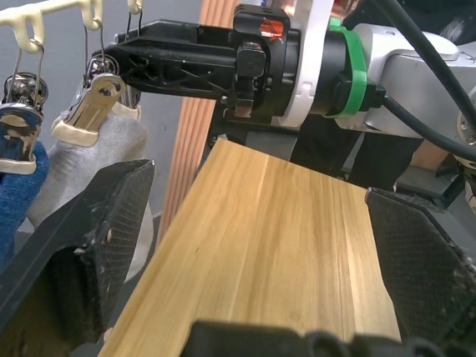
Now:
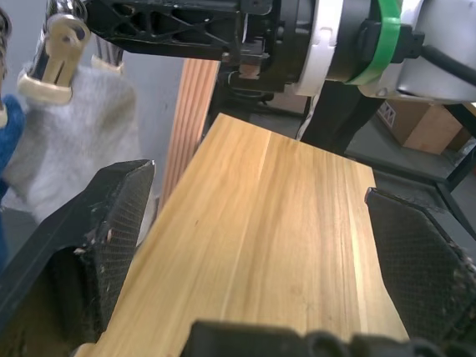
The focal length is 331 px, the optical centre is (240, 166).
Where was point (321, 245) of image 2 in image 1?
[319, 270]
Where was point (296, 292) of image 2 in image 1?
[294, 317]
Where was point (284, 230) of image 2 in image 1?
[282, 255]
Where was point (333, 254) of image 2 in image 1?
[331, 279]
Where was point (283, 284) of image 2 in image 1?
[282, 310]
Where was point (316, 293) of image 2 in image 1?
[315, 318]
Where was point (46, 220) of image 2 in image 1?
on the gripper
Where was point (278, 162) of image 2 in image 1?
[276, 186]
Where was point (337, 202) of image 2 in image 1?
[334, 225]
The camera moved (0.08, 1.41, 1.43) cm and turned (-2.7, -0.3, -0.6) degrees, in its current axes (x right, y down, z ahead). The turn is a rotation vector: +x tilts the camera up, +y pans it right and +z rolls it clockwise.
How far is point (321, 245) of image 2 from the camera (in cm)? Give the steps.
In image 1: (319, 270)
Lens distortion: small
With the camera's turn undone = (319, 270) rotated by (2.7, 0.3, 0.6) degrees = (319, 254)
Disparity in y = 254 − 245 = 9 px, too small to triangulate
Estimated depth ≈ 39.1 cm
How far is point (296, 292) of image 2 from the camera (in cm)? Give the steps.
In image 1: (294, 317)
Lens distortion: small
With the camera's turn undone = (294, 317) rotated by (2.7, 0.3, 0.6) degrees = (293, 299)
Disparity in y = 299 − 292 = 7 px, too small to triangulate
Estimated depth ≈ 32.9 cm
